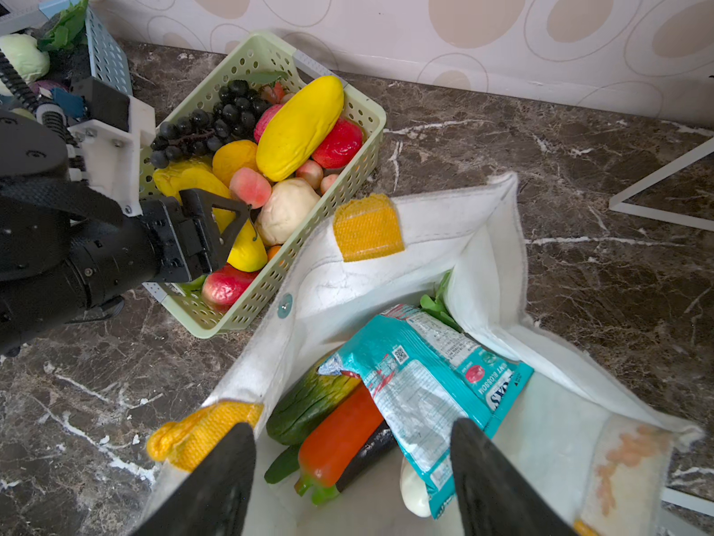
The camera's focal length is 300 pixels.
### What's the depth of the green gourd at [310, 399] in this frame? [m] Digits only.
0.28

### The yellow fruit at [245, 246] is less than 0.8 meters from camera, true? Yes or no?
Yes

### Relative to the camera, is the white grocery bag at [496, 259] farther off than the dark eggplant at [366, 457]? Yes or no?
No

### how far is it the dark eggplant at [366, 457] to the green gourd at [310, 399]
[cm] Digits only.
8

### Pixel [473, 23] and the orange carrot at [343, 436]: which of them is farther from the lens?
pixel [473, 23]

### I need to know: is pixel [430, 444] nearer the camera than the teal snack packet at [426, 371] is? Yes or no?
Yes

